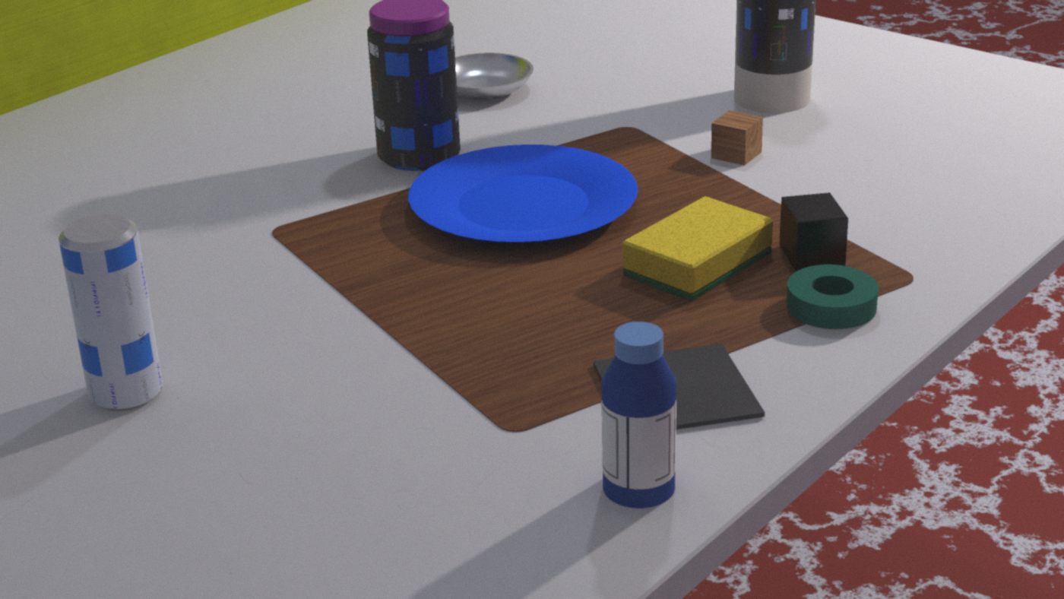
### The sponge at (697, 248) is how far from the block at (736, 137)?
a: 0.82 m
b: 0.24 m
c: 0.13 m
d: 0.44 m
b: 0.24 m

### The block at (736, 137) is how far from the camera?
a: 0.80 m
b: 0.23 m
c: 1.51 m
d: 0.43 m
c: 1.51 m

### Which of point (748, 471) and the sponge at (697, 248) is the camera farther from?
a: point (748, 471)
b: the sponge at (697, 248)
b: the sponge at (697, 248)

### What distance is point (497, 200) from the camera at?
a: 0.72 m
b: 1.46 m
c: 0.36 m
b: 1.46 m

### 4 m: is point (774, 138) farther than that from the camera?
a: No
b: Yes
a: No

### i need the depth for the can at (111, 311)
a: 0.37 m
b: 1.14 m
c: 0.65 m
b: 1.14 m

